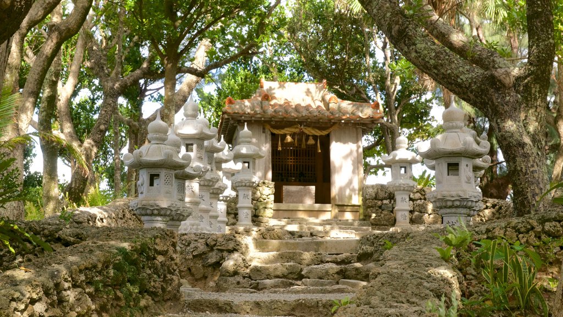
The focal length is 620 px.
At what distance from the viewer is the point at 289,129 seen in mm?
17406

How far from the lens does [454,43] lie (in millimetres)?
7707

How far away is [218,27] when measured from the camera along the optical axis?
16703 mm

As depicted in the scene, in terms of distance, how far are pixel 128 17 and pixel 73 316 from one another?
34.9 ft

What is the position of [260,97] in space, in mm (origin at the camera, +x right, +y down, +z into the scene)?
(-597, -1728, 17547)

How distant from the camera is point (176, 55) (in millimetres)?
13531

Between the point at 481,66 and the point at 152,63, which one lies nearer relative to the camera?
the point at 481,66

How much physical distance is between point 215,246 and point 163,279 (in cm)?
309

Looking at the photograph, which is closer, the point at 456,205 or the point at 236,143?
the point at 456,205

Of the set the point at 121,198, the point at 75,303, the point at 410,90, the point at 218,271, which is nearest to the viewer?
the point at 75,303

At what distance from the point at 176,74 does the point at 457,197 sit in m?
7.65

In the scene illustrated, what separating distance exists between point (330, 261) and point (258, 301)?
271 cm

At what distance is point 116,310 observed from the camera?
16.8ft

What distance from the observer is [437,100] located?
23938mm

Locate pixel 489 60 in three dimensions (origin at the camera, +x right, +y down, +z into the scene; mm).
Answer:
(2421, -1135, 7242)

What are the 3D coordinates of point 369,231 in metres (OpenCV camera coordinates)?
(1.88, 1.55, 13.24)

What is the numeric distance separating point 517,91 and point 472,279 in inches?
110

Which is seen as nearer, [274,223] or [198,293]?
[198,293]

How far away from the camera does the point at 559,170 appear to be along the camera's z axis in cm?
1644

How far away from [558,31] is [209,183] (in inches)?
312

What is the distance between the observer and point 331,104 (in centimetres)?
1745

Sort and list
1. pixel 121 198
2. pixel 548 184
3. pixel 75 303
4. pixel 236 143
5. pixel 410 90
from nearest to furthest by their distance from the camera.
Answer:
pixel 75 303, pixel 548 184, pixel 121 198, pixel 236 143, pixel 410 90

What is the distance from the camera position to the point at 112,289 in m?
5.10
